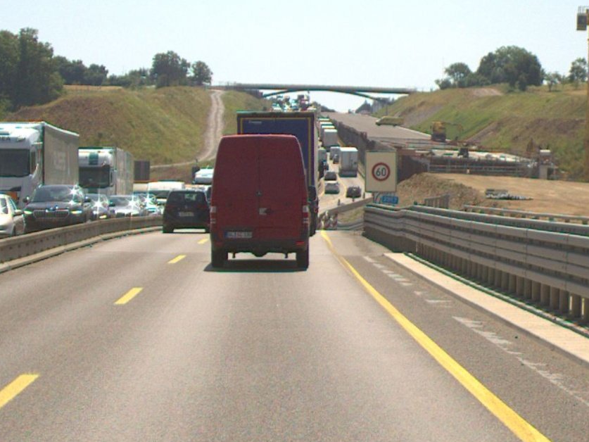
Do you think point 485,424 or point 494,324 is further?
point 494,324

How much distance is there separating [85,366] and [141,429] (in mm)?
5451

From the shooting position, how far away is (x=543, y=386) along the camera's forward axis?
19644 millimetres

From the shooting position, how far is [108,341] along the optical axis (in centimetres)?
2449

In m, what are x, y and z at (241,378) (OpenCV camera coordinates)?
(-0.44, 1.29, 19.97)

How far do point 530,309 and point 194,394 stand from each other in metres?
12.7

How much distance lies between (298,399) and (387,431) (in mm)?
2478

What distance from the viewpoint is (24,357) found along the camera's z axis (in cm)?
2223

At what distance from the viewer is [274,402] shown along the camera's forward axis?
702 inches

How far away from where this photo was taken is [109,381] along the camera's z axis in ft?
64.3

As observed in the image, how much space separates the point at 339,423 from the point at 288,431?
698 millimetres

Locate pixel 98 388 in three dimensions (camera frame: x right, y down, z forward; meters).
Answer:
(-1.53, 1.30, 18.83)

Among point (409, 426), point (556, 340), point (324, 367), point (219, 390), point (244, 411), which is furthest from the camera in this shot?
point (556, 340)

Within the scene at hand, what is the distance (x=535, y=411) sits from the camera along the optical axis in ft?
56.7

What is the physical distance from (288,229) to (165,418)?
29970mm

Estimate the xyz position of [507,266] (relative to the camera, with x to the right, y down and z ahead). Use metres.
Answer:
(3.46, 0.73, 39.21)

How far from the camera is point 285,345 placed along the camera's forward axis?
2436cm

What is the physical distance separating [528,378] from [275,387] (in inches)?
92.1

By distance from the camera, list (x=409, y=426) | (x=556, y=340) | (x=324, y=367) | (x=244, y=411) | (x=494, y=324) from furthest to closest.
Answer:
(x=494, y=324) > (x=556, y=340) > (x=324, y=367) > (x=244, y=411) > (x=409, y=426)

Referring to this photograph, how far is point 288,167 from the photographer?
46.5 metres

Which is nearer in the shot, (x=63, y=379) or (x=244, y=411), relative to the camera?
(x=244, y=411)

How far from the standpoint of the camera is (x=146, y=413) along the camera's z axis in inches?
666
